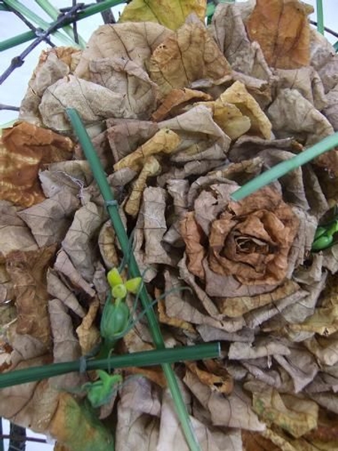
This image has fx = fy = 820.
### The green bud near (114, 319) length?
about 1.3 in

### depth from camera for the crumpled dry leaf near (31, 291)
about 26.6 in

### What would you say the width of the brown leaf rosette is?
about 3.6 in

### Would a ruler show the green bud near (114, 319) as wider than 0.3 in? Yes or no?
yes

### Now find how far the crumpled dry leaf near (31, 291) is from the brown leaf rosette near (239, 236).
about 6.9 in

